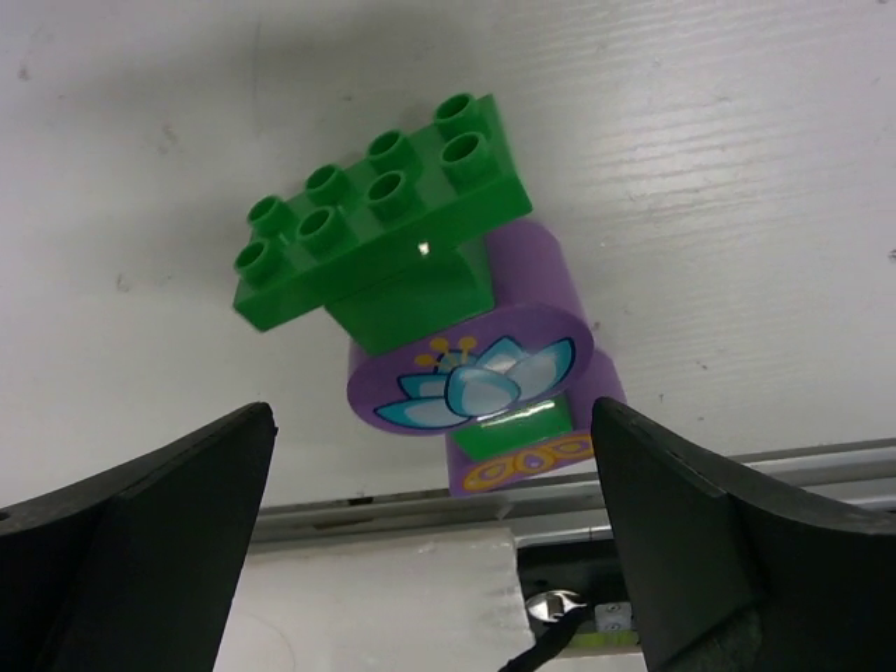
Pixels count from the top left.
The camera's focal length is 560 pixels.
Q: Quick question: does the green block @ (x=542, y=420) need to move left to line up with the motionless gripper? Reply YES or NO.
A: YES
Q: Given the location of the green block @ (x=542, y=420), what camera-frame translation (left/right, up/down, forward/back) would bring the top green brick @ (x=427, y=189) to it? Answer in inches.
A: right: 1.2 inches; down: 2.0 inches; forward: 2.0 inches
